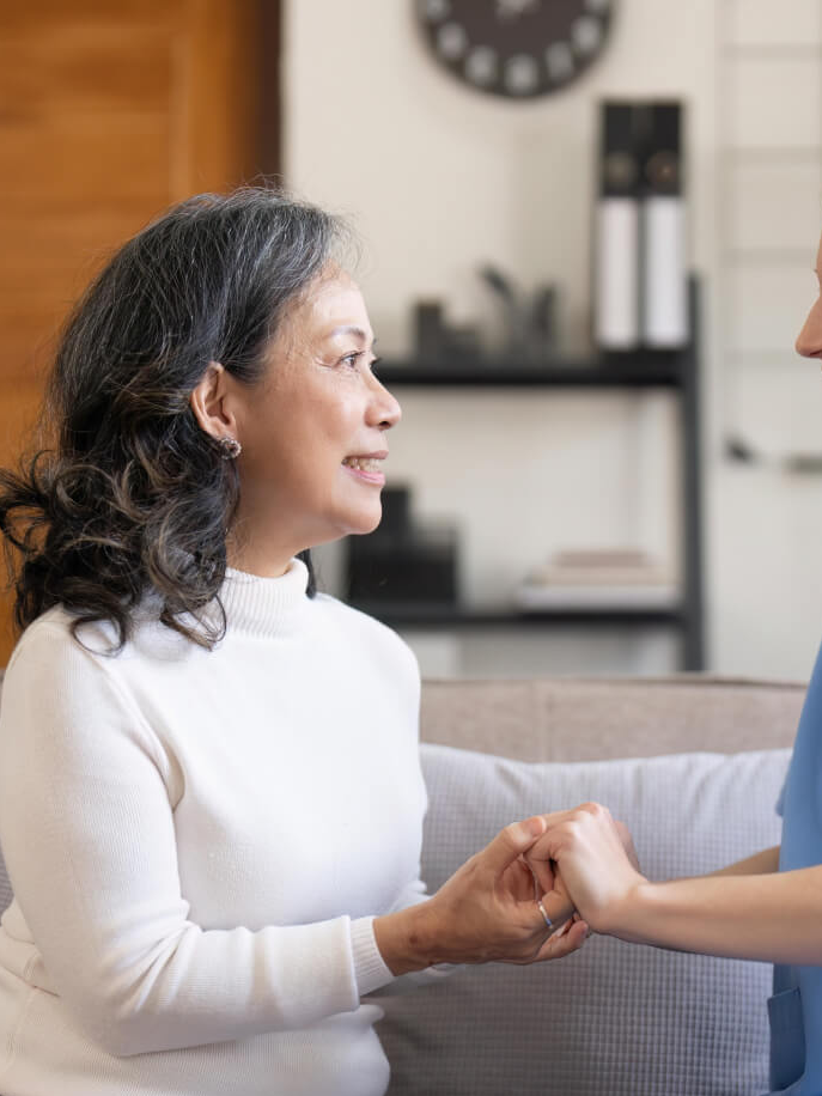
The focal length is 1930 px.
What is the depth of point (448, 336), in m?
3.623
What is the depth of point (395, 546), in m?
3.574
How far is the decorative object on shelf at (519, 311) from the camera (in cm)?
366.6
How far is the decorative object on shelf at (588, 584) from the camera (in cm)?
354.7
